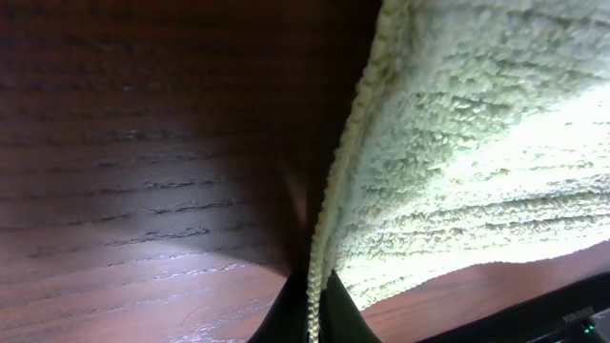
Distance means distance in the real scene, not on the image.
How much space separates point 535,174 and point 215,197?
0.095 metres

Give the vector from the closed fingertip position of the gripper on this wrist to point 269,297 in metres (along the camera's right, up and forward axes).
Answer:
(-0.012, -0.008, 0.007)

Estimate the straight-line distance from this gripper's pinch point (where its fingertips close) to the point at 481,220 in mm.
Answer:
62

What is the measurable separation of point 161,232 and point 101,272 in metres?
0.017

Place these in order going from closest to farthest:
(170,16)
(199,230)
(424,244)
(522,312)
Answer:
(170,16)
(199,230)
(424,244)
(522,312)

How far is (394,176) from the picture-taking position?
0.071 meters

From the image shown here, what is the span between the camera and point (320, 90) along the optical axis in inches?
1.93

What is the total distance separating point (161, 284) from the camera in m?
0.076

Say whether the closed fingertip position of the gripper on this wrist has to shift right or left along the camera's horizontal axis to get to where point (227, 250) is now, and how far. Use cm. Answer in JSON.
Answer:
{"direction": "left", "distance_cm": 1.8}

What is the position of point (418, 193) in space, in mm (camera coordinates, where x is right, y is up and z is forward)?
(28, -6, 79)

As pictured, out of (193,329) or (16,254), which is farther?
(193,329)

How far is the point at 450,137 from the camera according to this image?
2.68 inches

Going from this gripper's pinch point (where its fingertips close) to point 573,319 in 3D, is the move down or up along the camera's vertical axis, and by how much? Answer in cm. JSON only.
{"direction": "down", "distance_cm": 11.2}

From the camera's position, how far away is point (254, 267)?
84 millimetres

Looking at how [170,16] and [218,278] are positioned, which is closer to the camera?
[170,16]

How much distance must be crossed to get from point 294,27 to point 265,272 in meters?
0.068

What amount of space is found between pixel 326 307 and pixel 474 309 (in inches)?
7.96

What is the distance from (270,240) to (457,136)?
0.049m

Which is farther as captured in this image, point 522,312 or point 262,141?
point 522,312

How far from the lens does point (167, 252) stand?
0.068 m

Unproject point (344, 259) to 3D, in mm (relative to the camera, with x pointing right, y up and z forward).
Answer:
(10, -25, 87)

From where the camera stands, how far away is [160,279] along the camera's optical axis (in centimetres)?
7.5

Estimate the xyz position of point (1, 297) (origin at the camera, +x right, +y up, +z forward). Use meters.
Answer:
(-0.061, -0.025, 0.062)

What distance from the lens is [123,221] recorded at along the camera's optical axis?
57 mm

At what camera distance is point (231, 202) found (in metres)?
0.061

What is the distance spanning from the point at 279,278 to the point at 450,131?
63 millimetres

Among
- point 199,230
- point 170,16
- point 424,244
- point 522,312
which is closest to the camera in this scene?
point 170,16
